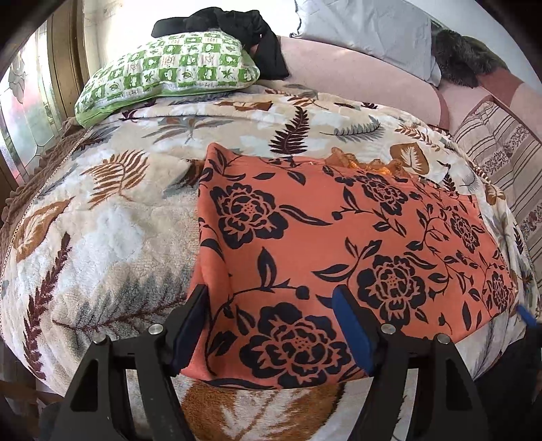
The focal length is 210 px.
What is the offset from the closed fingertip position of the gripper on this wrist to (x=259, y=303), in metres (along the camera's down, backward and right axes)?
(0.016, -0.016, -0.007)

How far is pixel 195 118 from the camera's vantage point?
1.196 ft

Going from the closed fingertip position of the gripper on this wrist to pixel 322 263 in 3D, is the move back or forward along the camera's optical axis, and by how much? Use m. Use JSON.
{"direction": "forward", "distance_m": 0.036}

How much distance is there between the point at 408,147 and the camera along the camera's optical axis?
1.336ft

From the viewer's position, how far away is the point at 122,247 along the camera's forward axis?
16.9cm

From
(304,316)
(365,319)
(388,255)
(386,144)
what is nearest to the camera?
(365,319)

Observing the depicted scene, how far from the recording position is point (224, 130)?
13.37 inches

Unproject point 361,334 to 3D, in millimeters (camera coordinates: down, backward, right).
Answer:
(42, -74, 38)

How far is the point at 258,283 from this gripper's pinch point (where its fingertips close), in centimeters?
2.6

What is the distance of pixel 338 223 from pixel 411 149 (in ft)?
1.35

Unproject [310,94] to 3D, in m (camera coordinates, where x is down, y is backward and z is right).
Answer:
(-0.399, -0.496, 0.116)

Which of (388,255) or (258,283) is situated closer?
(258,283)

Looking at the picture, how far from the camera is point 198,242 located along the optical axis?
7.57 inches

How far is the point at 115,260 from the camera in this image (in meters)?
0.16

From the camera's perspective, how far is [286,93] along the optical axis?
1.605ft

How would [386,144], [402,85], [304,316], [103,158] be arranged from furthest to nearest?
1. [402,85]
2. [386,144]
3. [103,158]
4. [304,316]

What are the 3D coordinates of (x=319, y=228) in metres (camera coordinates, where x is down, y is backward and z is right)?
(-0.005, -0.188, 0.045)

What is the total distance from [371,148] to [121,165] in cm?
46.5

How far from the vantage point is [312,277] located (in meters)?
0.16

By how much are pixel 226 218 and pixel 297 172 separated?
104 mm

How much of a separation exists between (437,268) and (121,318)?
0.31 metres

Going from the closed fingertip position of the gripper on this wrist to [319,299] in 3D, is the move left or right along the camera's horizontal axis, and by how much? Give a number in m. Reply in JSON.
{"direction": "right", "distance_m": 0.038}

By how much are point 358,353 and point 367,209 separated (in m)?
0.17

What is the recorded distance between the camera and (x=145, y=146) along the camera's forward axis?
297 millimetres

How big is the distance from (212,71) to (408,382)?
621mm

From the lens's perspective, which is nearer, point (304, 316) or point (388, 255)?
point (304, 316)

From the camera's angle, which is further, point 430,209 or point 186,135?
point 186,135
